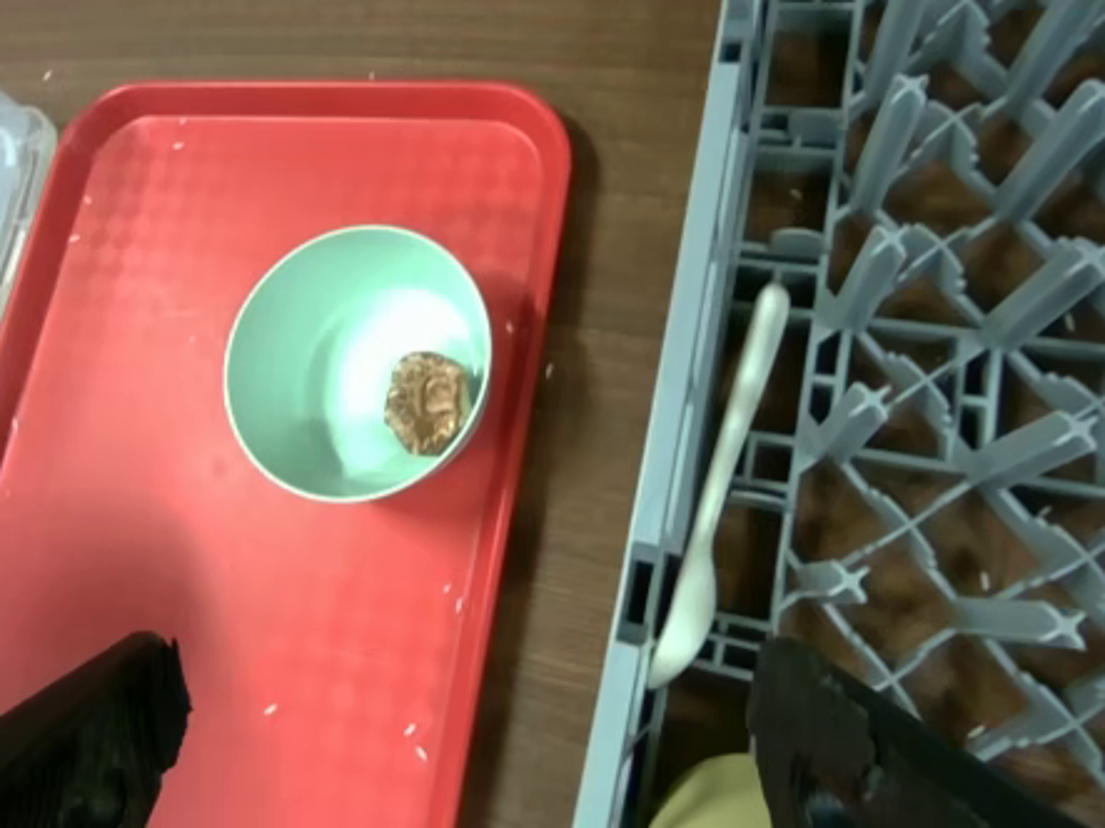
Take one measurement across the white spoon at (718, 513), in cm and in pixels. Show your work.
True size ≈ 15.0 cm
Edge pixels: (670, 678), (784, 291)
Apparent size = √((784 − 670)² + (678 − 291)²) = 403 px
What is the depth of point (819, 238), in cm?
31.7
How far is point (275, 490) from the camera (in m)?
0.39
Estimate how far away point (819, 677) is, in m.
0.08
